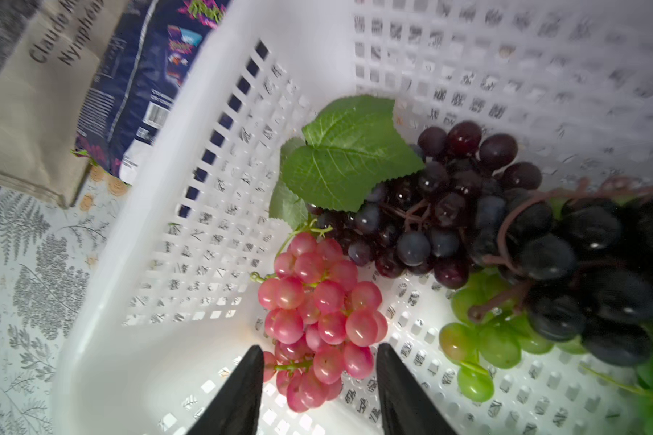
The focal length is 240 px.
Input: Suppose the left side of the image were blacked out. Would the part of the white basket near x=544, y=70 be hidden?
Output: no
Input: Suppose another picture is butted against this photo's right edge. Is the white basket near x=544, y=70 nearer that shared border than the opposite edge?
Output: yes
